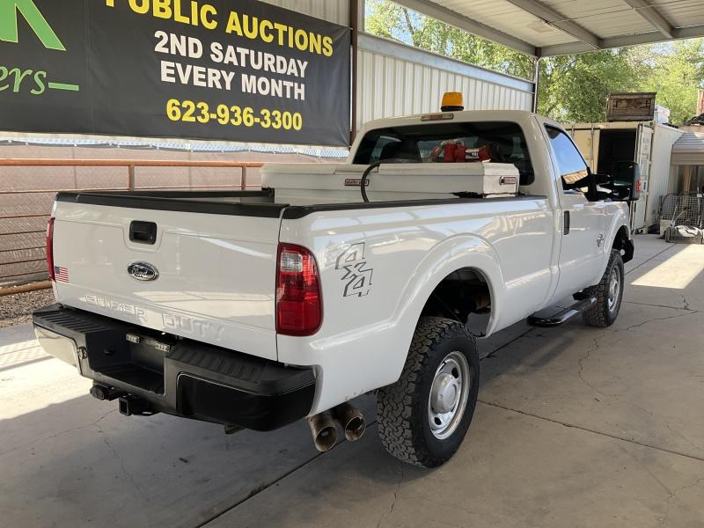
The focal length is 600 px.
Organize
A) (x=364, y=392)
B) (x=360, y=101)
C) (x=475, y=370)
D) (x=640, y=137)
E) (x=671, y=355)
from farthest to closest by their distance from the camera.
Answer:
(x=640, y=137) > (x=360, y=101) > (x=671, y=355) > (x=475, y=370) > (x=364, y=392)

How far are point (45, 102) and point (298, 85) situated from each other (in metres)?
4.01

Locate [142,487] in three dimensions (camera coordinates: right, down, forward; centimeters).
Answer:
(-104, 111, 296)

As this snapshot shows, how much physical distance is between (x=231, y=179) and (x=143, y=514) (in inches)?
278

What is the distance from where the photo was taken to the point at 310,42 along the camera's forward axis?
9.65 metres

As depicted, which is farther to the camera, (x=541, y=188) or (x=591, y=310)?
(x=591, y=310)

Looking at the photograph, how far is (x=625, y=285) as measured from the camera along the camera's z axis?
26.7 ft

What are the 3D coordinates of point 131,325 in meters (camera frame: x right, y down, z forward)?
(-1.05, 0.29, 2.85)

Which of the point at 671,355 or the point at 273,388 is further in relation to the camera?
the point at 671,355

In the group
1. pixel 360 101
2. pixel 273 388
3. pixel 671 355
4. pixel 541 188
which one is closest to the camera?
pixel 273 388

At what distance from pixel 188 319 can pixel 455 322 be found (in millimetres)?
1385

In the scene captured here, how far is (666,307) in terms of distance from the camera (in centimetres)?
681

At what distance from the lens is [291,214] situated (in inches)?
87.4

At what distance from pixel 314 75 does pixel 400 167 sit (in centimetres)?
645

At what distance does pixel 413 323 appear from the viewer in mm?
2766

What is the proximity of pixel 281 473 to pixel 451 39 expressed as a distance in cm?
3519

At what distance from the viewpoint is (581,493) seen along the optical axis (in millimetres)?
2961

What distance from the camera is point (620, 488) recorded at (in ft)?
9.83

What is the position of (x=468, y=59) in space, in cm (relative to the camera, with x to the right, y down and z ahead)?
(649, -1139, 3316)

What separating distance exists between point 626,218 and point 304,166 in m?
3.40

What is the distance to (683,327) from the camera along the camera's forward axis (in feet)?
19.5

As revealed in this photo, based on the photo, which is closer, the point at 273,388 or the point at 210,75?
the point at 273,388

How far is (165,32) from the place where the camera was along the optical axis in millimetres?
7637
